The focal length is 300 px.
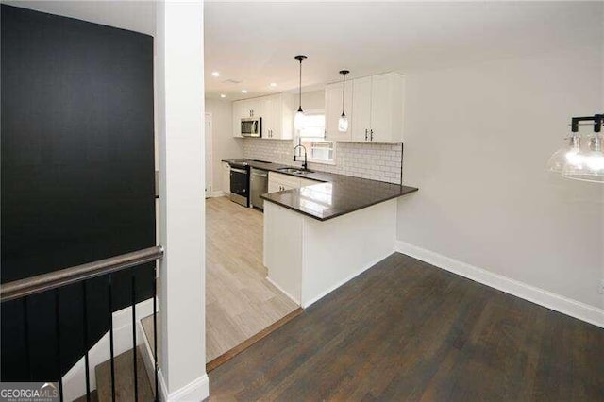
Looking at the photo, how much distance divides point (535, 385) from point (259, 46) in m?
3.35

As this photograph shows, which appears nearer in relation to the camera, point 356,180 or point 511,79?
point 511,79

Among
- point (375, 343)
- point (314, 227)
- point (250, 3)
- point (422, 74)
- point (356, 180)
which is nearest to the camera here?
point (250, 3)

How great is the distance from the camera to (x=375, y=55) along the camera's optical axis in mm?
2941

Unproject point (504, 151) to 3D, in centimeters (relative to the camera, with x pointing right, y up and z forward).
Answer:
(204, 50, 300)

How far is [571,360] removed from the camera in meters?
2.16

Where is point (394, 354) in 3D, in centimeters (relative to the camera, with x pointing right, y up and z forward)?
(68, -113, 220)

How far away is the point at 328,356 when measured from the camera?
217 cm

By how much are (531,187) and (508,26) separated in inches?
59.7

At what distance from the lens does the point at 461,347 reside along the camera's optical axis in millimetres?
2271

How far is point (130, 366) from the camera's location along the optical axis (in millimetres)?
2379

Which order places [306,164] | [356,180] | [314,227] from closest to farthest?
[314,227] < [356,180] < [306,164]

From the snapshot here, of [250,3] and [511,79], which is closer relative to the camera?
[250,3]

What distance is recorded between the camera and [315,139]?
5.52m

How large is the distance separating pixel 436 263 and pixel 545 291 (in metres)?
1.06

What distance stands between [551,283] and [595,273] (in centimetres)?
34

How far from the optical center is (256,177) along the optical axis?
598 cm

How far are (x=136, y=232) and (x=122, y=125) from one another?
88 centimetres

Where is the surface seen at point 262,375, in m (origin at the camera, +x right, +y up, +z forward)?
(-0.26, -1.16, 1.99)

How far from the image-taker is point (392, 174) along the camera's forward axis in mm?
4059

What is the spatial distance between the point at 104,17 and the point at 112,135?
2.65 feet

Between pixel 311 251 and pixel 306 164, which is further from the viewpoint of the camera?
pixel 306 164

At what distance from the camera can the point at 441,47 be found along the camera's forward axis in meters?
2.65
